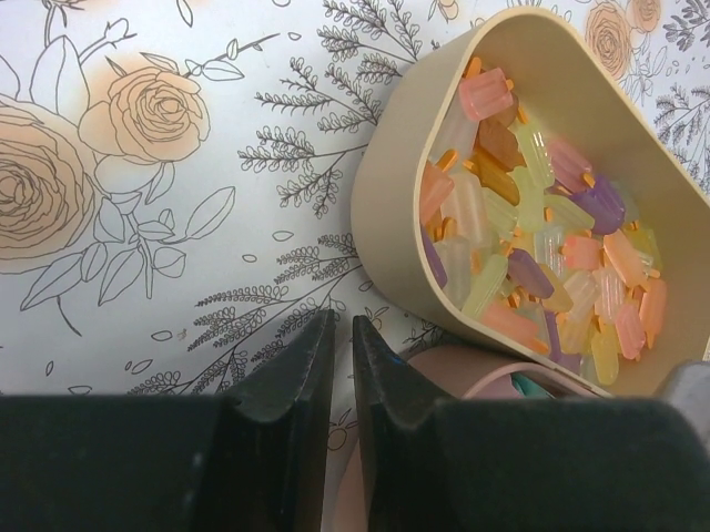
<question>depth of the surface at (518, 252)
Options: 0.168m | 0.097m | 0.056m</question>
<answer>0.168m</answer>
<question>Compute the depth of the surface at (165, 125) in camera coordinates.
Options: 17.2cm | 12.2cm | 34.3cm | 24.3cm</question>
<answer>12.2cm</answer>
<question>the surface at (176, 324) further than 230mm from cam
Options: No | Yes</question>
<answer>No</answer>
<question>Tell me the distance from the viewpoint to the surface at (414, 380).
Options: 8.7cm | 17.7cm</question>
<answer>8.7cm</answer>
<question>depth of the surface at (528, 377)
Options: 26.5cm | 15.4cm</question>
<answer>15.4cm</answer>
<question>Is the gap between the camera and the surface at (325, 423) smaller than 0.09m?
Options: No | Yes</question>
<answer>No</answer>
